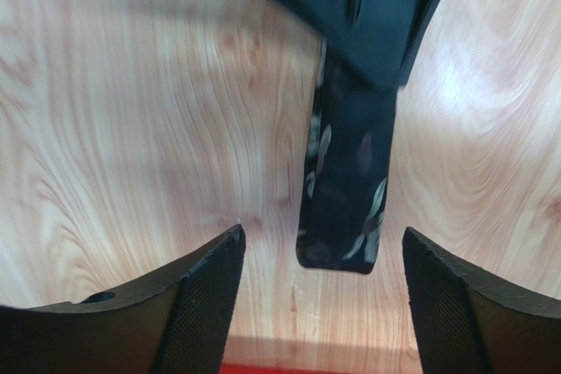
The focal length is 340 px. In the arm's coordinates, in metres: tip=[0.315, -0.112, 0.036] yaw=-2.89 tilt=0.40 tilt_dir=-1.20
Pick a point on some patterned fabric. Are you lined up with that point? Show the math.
Patterned fabric: pixel (354, 109)
Going straight down, the gripper lands at: (323, 237)
Gap right in the picture ≈ 0.011 m
Gap up in the picture ≈ 0.054 m
Picture right, in the arm's axes = (cos(yaw), sin(yaw)) = (cos(-2.89), sin(-2.89)) = (-0.969, -0.249)
Picture up, in the arm's axes = (-sin(yaw), cos(yaw)) = (0.249, -0.969)
Move = gap right × picture right + gap up × picture up = 0.011 × (-0.969, -0.249) + 0.054 × (0.249, -0.969) = (0.003, -0.055) m
New position = tip + move = (0.315, -0.112) + (0.003, -0.055) = (0.318, -0.167) m
Length of the move = √(0.003² + (-0.055)²) = 0.055 m
Lined up (within 0.02 m)? 0.055 ≥ 0.02, so no
